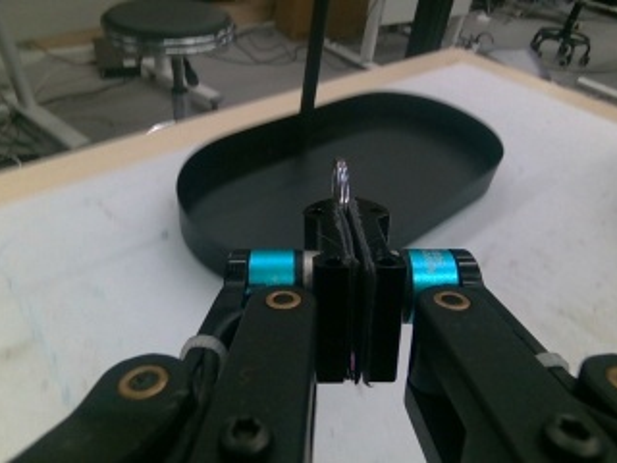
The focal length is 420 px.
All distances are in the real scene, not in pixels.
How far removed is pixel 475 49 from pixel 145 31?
2.401m

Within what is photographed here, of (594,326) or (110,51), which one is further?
(110,51)

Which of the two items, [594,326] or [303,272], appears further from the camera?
[594,326]

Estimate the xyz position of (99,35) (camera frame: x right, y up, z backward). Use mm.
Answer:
(-1030, 964, -2023)

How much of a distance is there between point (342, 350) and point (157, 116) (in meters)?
1.725

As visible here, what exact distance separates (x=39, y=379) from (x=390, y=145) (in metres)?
0.331

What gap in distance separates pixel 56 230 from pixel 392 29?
9.195ft

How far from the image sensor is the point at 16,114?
1509 mm

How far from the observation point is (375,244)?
9.0 centimetres

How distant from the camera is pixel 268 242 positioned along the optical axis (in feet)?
0.931

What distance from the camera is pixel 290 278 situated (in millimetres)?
88

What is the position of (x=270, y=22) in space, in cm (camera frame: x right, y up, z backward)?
(-23.9, 133.1, -263.7)

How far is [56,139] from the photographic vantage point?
138.6 centimetres

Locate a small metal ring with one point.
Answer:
(340, 180)

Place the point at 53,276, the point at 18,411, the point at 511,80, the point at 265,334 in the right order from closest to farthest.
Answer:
the point at 265,334, the point at 18,411, the point at 53,276, the point at 511,80

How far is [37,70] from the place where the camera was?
1835mm

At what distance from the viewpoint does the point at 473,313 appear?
2.78 inches

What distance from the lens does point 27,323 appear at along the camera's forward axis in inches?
8.61
